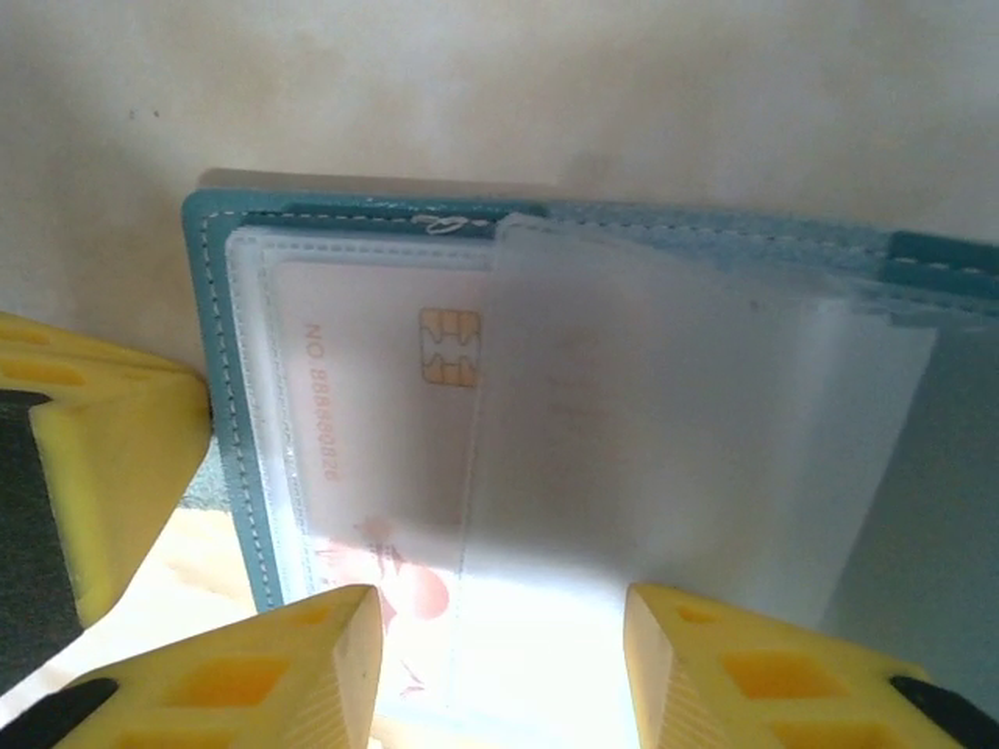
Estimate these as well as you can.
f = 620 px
Operator: Find the left/right offset of the pale chip card seen at <373, 423> relative to the tips of the gripper.
Robot: Just about 2.0cm to the left.
Operator: I'm the arm. In my wrist camera, how far is the pale chip card seen at <373, 423> above or below where I'm pointing?
Robot: That's 2.6cm up, gripper frame.
Operator: the depth at the pale chip card seen at <373, 423>?
Robot: Around 9.4cm.
